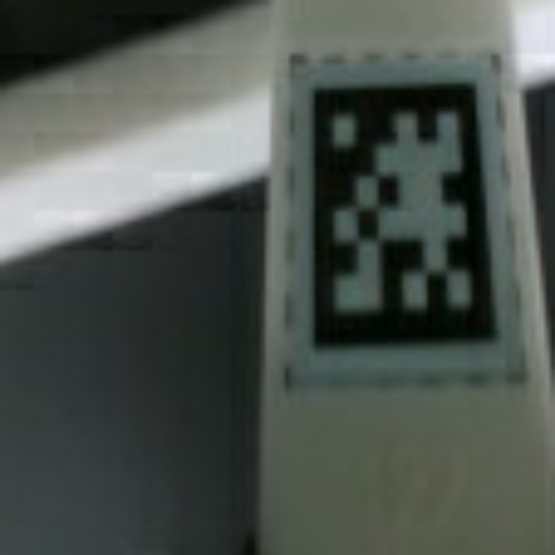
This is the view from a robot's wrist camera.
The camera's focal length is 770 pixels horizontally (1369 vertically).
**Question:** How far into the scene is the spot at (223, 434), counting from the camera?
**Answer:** 400 millimeters

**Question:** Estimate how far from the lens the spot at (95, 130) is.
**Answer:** 278 millimeters

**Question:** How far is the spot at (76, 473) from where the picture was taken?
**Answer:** 411 millimeters

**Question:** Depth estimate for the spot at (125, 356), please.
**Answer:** 371 millimeters

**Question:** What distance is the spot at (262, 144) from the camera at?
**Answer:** 273 millimeters

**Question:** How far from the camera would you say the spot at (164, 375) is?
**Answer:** 378 millimeters

